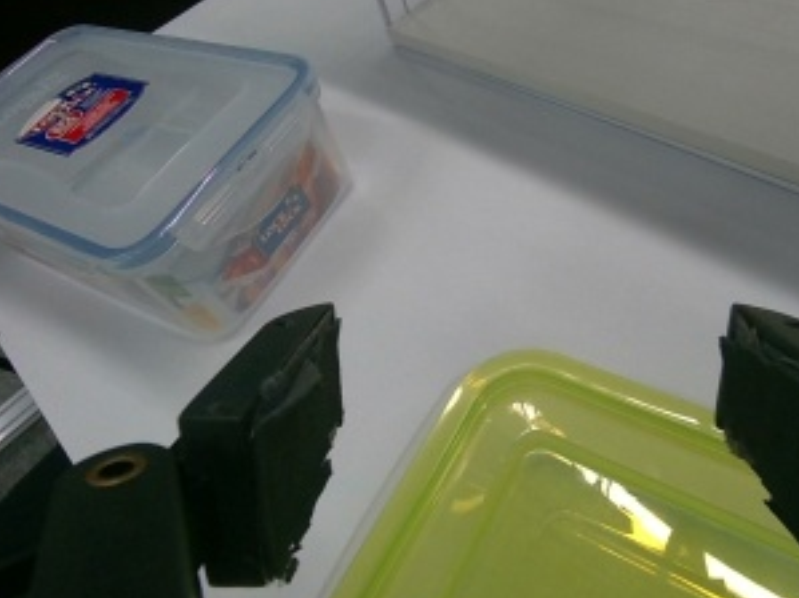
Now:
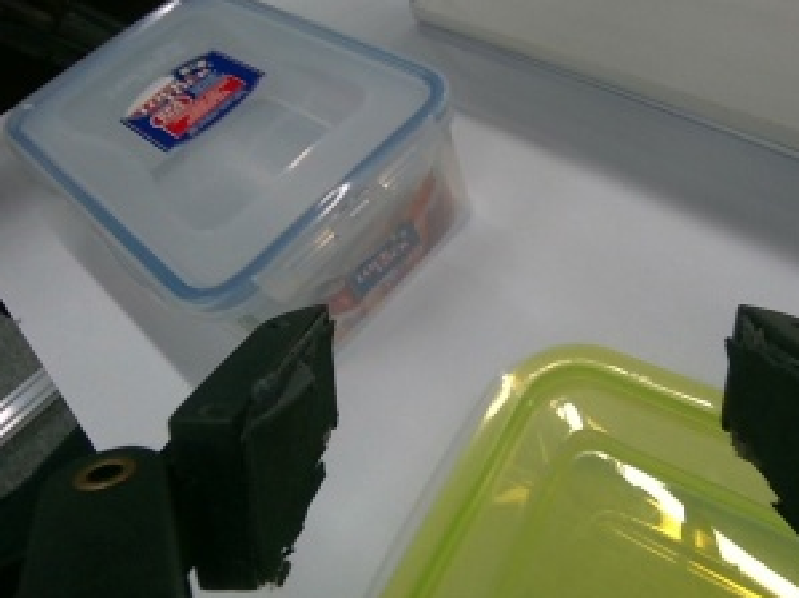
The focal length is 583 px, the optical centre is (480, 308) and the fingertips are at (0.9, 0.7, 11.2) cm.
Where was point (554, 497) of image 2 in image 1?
[510, 497]
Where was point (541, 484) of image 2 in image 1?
[497, 484]
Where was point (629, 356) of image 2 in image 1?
[581, 361]
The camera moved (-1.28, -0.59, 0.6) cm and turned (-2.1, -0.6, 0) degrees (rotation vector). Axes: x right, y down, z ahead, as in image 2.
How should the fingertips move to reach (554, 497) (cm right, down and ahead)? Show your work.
In image 1: (510, 497)
Lens distortion: small
Without the rotation = (510, 497) rotated by (2.1, 0.6, 0) degrees = (516, 474)
Disparity in x = 516 − 554 = -38 px
Pixels from centre = 516 − 480 = 36 px
Depth = (focal length × move right − pixels from centre × move ahead) ÷ disparity = (583 × (-1.28) − 36 × 0.6) ÷ (-38) = (-746.24 − 21.6) ÷ (-38) = -767.84 ÷ (-38) = 20.2 cm
Right of the camera = (x − centre x) × depth ÷ focal length = (554 − 480) × 20.2 ÷ 583 = 2.6 cm
Down from the camera = (y − centre y) × depth ÷ focal length = (497 − 308) × 20.2 ÷ 583 = 6.5 cm
Offset = (right, down, depth) − fingertips = (2.6, 6.5, 20.2) − (0.9, 0.7, 11.2) = (1.7, 5.8, 9.0) cm
Between the fingers? no
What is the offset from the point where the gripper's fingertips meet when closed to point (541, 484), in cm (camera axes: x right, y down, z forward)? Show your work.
In image 1: (497, 484)
Lens distortion: small
Without the rotation = (497, 484) rotated by (2.1, 0.6, 0) degrees = (503, 461)
Disparity in x = 503 − 541 = -38 px
Pixels from centre = 503 − 480 = 23 px
Depth = (focal length × move right − pixels from centre × move ahead) ÷ disparity = (583 × (-1.28) − 23 × 0.6) ÷ (-38) = (-746.24 − 13.8) ÷ (-38) = -760.04 ÷ (-38) = 20.0 cm
Right of the camera = (x − centre x) × depth ÷ focal length = (541 − 480) × 20.0 ÷ 583 = 2.1 cm
Down from the camera = (y − centre y) × depth ÷ focal length = (484 − 308) × 20.0 ÷ 583 = 6.0 cm
Offset = (right, down, depth) − fingertips = (2.1, 6.0, 20.0) − (0.9, 0.7, 11.2) = (1.2, 5.3, 8.8) cm
Between the fingers? no
